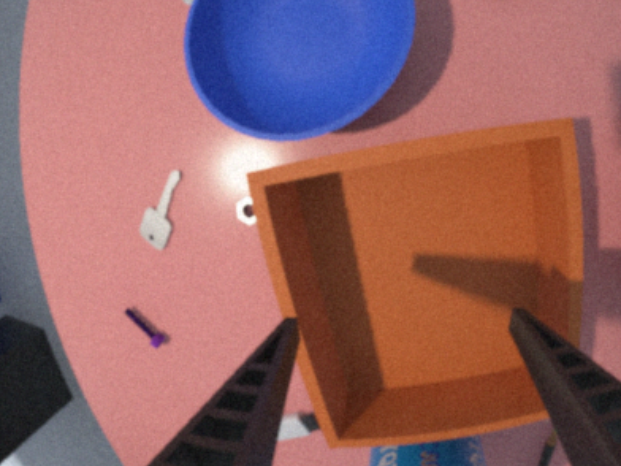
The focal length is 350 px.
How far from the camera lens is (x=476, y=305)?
0.17 m

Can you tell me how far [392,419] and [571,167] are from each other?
0.500 ft

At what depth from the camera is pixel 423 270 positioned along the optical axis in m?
0.17

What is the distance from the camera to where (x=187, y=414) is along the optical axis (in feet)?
0.83

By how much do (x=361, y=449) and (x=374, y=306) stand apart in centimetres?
12.2

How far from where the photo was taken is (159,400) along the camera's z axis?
259mm

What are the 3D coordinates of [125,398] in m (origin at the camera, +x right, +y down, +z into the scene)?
(-0.175, 0.151, 0.274)

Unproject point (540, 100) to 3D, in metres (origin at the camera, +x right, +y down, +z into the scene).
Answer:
(0.112, -0.065, 0.139)

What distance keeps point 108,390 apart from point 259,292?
8.50 inches

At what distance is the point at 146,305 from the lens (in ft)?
0.76

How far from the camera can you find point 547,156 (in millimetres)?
121

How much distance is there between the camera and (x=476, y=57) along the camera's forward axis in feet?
0.47

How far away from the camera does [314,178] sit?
0.17 m

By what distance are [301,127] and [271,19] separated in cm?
6.6
